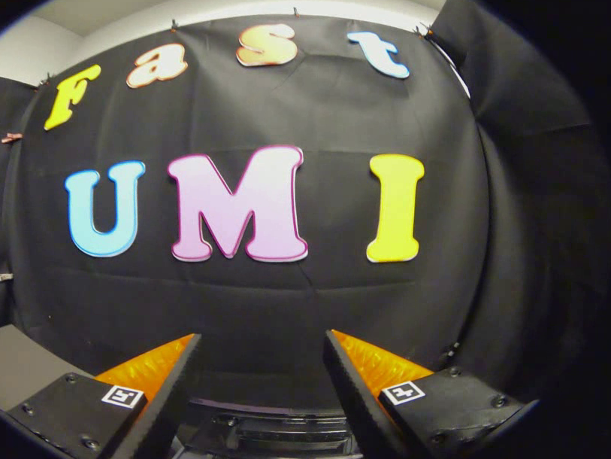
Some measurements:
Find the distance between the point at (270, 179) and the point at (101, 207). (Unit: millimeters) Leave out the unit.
522
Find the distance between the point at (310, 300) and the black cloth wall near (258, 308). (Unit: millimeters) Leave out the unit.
132
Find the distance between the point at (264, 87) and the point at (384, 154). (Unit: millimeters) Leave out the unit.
391
